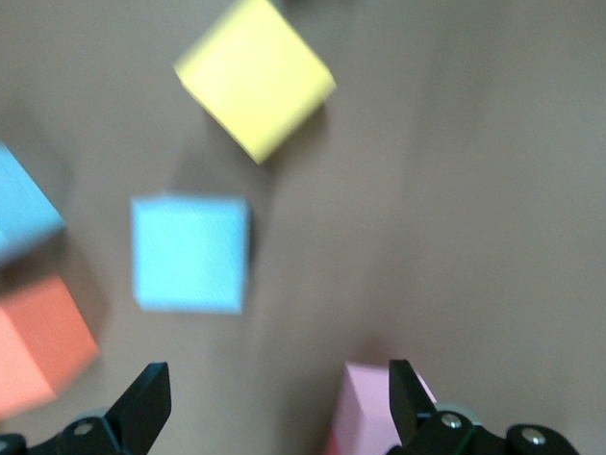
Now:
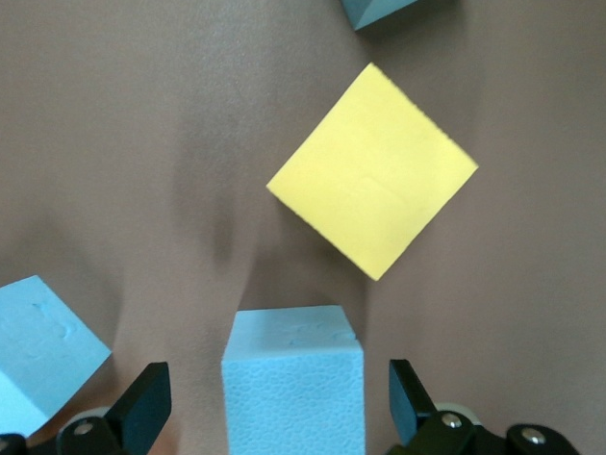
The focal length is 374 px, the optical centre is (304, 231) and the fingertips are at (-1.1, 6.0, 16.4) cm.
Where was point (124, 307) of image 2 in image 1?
[75, 183]
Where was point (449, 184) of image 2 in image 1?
[310, 88]
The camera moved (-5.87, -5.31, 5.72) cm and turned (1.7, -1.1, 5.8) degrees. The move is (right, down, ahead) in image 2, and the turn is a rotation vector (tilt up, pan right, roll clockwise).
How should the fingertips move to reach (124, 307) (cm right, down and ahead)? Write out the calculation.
In image 1: (75, 183)
Lens distortion: small
Corrected for the turn = (75, 183) rotated by (-1.7, 1.1, -5.8) degrees = (82, 217)
Shift in y = 217 - 307 = -90 px
Pixels from centre = 217 - 231 = -14 px
Depth = (focal length × move down - pixels from centre × move ahead) / shift = (374 × (-5.31) - (-14) × 5.72) / (-90) = (-1985.94 - (-80.08)) / (-90) = -1905.86 / (-90) = 21.2 cm
Right of the camera = (x - centre x) × depth / focal length = (124 - 304) × 21.2 / 374 = -10.2 cm
Down from the camera = (y - centre y) × depth / focal length = (307 - 231) × 21.2 / 374 = 4.3 cm
Offset = (right, down, depth) - fingertips = (-10.2, 4.3, 21.2) - (-1.1, 6.0, 16.4) = (-9.1, -1.7, 4.8) cm
If I closed now, would that point be between the fingertips? no
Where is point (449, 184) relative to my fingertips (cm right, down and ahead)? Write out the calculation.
In image 1: (310, 88)
Lens distortion: small
Corrected for the turn = (310, 88) rotated by (-1.7, 1.1, -5.8) degrees = (303, 100)
Shift in x = 303 - 449 = -146 px
Pixels from centre = 303 - 304 = -1 px
Depth = (focal length × move right - pixels from centre × move ahead) / shift = (374 × (-5.87) - (-1) × 5.72) / (-146) = (-2195.38 - (-5.72)) / (-146) = -2189.66 / (-146) = 15.0 cm
Right of the camera = (x - centre x) × depth / focal length = (449 - 304) × 15.0 / 374 = 5.8 cm
Down from the camera = (y - centre y) × depth / focal length = (184 - 231) × 15.0 / 374 = -1.9 cm
Offset = (right, down, depth) - fingertips = (5.8, -1.9, 15.0) - (-1.1, 6.0, 16.4) = (6.9, -7.9, -1.4) cm
If I closed now, would that point be between the fingertips? no
